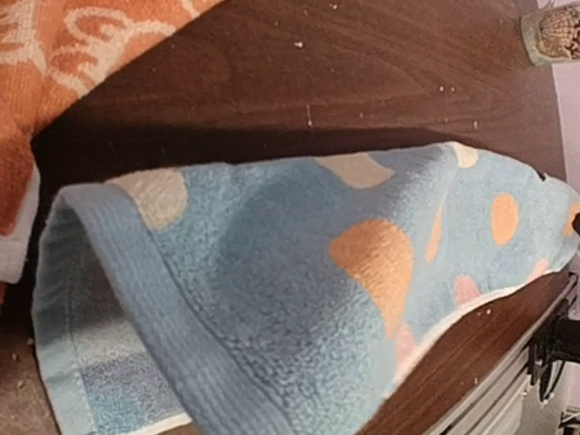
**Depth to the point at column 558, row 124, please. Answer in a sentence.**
The point at column 558, row 124 sits about 623 mm away.

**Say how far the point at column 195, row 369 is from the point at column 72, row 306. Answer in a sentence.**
My estimate is 82 mm.

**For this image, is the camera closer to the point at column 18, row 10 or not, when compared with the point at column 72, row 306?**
Yes.

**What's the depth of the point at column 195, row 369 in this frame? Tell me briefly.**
78 mm from the camera.

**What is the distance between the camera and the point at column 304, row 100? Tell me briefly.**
Close to 229 mm.

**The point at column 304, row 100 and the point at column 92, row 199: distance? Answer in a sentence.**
They're about 156 mm apart.

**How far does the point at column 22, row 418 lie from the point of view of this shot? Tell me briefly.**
Approximately 129 mm.

